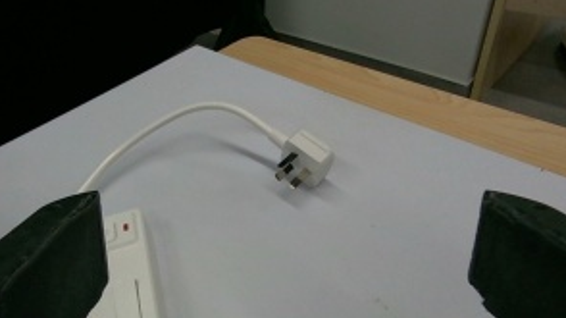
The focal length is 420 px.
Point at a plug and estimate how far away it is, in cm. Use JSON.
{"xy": [305, 166], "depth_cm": 30.6}
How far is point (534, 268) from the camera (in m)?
0.08
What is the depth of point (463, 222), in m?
0.28
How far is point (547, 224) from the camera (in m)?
0.08
